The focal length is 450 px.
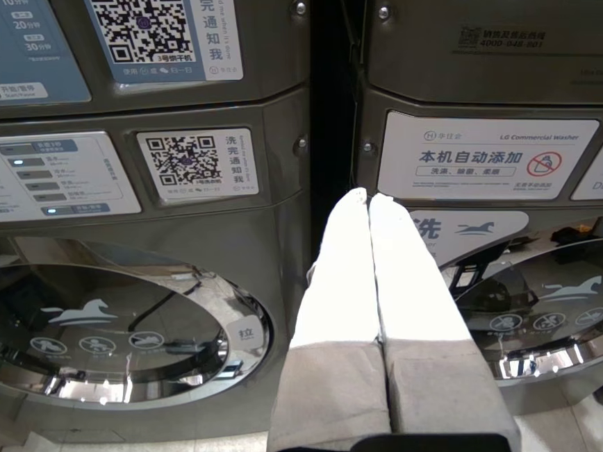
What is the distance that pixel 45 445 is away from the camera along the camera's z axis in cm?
116.3

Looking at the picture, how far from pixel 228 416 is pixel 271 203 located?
711 millimetres

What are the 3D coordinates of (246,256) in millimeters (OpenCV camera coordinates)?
(-66, 37, 563)

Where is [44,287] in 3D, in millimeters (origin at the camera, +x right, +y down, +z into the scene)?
(-337, 81, 617)

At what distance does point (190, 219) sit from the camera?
49.4 cm

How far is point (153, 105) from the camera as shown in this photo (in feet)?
1.24

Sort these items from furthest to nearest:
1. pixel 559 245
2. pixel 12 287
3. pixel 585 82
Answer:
1. pixel 12 287
2. pixel 559 245
3. pixel 585 82

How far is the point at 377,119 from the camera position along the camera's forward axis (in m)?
0.42

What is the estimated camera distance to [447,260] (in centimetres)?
56.6

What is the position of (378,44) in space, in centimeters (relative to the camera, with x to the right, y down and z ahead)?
(6.2, -14.6, 36.7)

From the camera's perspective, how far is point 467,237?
531 millimetres

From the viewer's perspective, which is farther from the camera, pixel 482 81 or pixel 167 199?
pixel 167 199

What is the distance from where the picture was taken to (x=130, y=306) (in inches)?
25.78

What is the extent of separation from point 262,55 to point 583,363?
0.85 meters

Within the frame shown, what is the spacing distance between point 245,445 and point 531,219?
93.9 centimetres

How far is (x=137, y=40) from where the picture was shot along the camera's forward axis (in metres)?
0.34

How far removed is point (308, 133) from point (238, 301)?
0.29 m

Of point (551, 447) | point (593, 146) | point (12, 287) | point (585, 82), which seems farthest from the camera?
point (551, 447)

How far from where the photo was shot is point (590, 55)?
344 millimetres

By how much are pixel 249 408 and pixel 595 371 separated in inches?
29.41

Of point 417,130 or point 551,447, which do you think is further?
point 551,447

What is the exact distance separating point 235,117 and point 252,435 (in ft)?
3.23

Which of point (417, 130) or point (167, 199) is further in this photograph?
point (167, 199)
